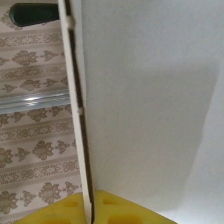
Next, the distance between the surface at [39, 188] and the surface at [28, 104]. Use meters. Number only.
0.291

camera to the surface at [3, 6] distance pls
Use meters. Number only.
0.461

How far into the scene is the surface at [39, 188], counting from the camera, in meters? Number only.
0.711

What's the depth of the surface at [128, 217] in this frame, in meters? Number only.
0.072

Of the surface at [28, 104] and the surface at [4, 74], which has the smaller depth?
surface at [4, 74]

